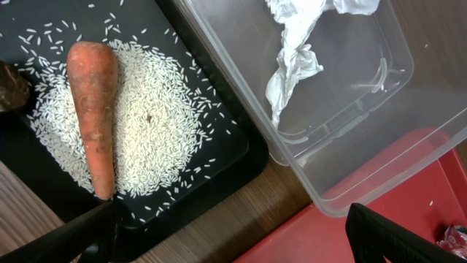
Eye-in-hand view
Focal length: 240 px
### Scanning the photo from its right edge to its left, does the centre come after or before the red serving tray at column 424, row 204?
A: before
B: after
B

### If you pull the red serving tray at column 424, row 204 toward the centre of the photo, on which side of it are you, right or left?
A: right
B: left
B

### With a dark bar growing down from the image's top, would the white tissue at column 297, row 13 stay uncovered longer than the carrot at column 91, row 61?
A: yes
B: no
B

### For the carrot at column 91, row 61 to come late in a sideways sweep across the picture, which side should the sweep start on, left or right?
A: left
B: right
B

